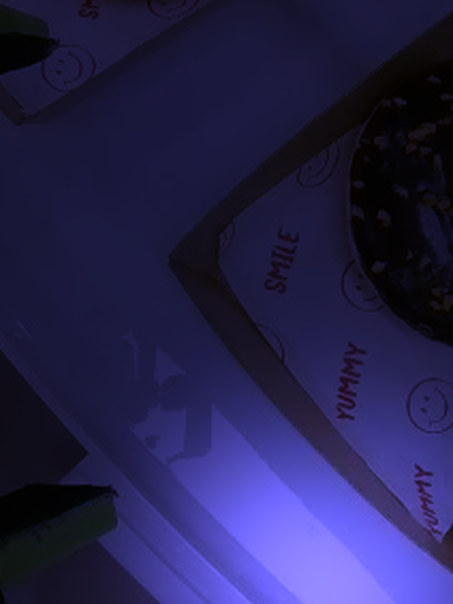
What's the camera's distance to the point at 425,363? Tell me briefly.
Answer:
Somewhere near 9.2 in.
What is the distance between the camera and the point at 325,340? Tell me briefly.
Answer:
Looks like 9.3 in.
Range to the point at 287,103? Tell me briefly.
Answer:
Somewhere near 9.7 in.
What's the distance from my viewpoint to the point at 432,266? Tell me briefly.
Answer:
It's roughly 8.3 in from the lens.
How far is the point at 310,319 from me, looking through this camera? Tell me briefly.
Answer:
9.4 in, roughly.
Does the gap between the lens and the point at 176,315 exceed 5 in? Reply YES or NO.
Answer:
YES.
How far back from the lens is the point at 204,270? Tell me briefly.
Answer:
I'd estimate 9.2 in.
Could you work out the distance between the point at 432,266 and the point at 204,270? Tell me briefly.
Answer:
I get 2.7 in.
